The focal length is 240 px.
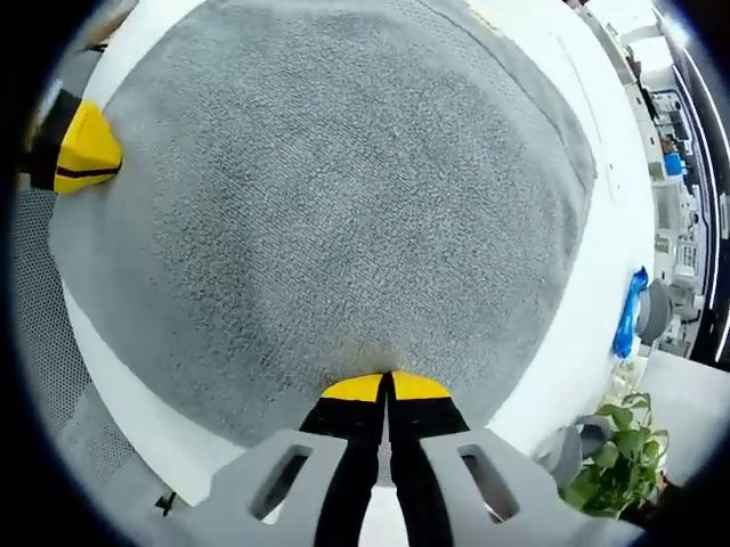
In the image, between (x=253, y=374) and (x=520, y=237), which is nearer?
(x=253, y=374)

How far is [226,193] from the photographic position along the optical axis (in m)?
0.086

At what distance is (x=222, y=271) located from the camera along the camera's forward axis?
89 mm

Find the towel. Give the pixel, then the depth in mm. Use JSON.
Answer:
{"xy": [330, 193], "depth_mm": 100}

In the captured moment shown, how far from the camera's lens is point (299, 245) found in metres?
0.098

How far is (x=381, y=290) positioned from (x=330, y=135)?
0.248 ft

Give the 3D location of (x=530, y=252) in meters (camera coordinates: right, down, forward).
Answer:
(0.103, -0.009, 0.140)

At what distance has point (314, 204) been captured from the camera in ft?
0.322

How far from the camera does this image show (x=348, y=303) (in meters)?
0.108

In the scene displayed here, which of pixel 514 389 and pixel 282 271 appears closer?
pixel 282 271

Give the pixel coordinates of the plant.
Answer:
(610, 466)

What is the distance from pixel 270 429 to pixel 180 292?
8.8 cm

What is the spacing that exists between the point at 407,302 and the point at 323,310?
1.60 inches

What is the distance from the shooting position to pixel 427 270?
0.385 ft

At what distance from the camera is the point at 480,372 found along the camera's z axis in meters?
0.140

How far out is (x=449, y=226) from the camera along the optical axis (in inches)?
4.66

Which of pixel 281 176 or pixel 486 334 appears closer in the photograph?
pixel 281 176

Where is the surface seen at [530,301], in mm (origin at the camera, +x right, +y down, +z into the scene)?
(108, 26, 146)

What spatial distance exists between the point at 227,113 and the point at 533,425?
14.66 inches
